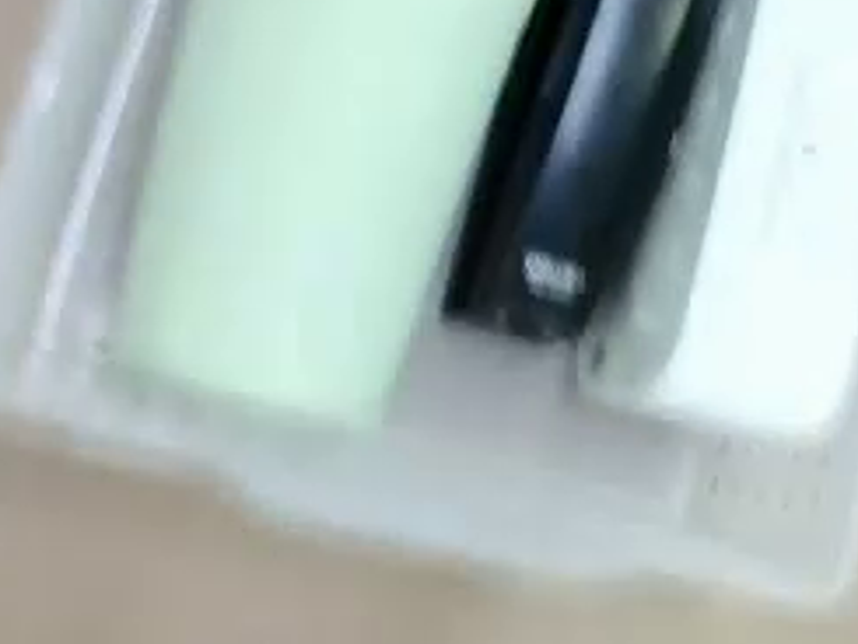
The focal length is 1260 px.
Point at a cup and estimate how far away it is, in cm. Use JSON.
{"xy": [351, 36], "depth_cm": 26.2}
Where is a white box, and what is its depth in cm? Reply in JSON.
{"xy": [786, 176], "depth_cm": 31.2}
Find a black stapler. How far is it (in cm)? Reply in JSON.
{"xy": [593, 110], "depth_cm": 31.7}
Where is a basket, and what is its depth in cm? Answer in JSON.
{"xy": [421, 495], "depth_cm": 34.8}
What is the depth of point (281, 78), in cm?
26.2
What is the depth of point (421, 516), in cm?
34.8
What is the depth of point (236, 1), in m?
0.265
